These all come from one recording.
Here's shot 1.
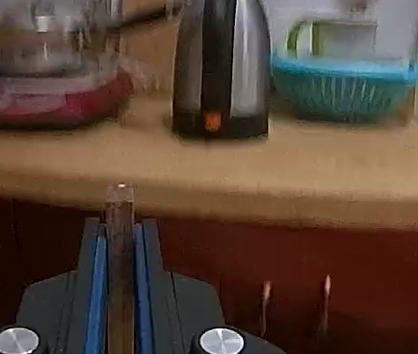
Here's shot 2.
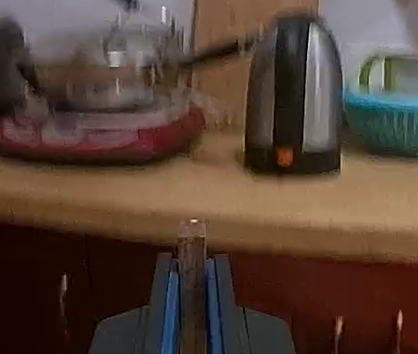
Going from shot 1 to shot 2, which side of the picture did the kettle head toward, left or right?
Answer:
right
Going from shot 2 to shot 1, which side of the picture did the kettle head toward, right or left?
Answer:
left
